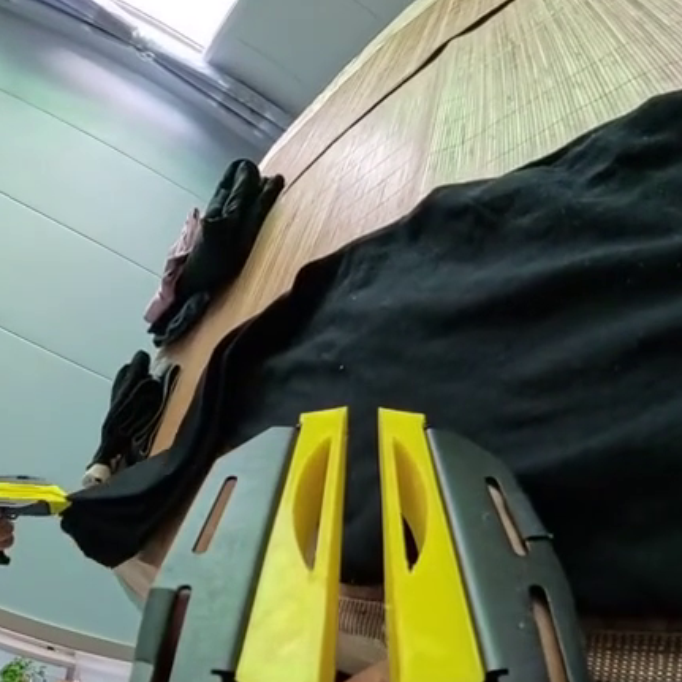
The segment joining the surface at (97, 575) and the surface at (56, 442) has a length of 66 cm.
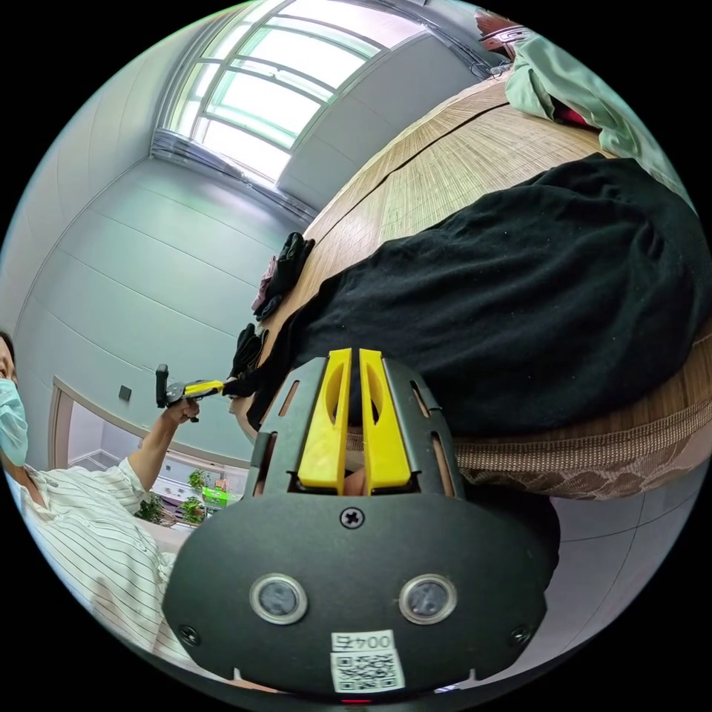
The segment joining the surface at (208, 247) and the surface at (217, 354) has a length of 122 cm.
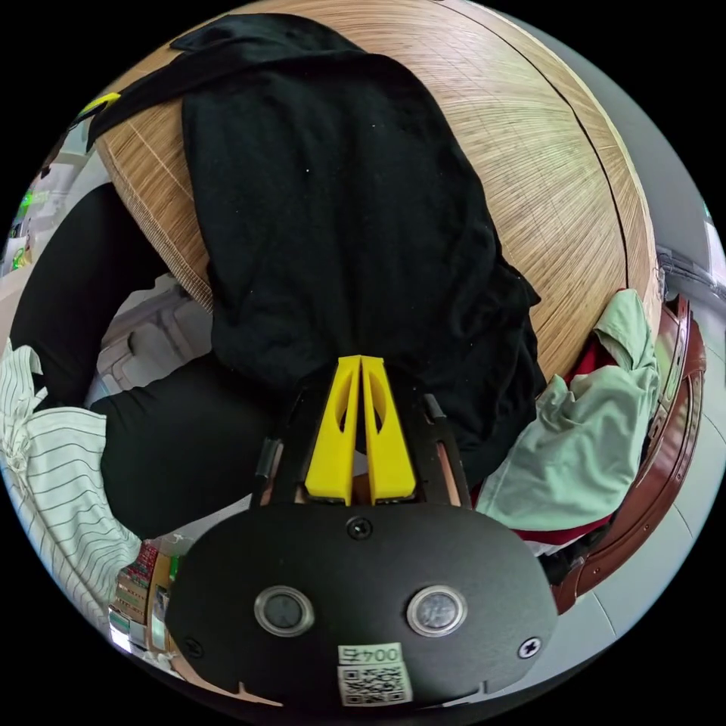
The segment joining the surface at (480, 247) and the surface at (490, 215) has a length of 5 cm.
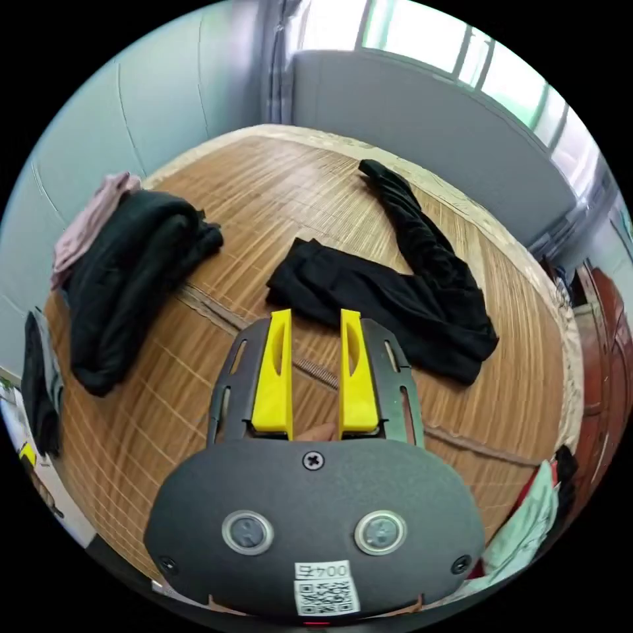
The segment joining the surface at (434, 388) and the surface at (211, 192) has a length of 57 cm.
